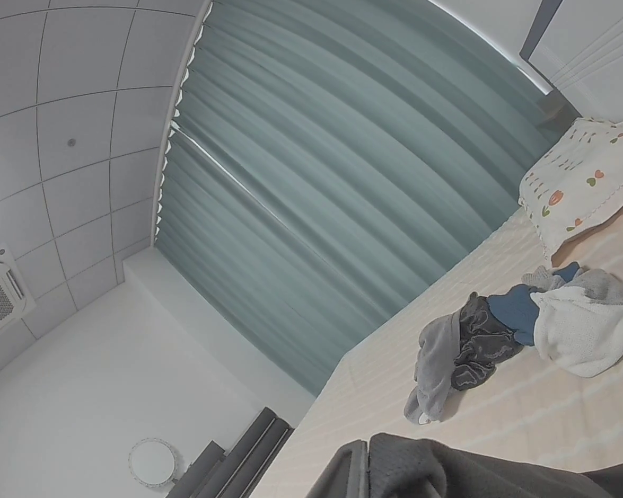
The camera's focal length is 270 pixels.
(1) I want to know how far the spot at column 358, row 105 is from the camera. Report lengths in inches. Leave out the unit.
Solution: 60.6
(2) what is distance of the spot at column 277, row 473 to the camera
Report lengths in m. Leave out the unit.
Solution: 0.994
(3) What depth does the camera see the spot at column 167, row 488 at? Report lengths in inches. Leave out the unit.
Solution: 77.3
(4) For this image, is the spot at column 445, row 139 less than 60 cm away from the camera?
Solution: no
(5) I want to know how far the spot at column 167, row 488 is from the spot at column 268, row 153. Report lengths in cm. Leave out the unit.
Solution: 317.0
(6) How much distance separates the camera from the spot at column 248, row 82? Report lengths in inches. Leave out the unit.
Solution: 73.2
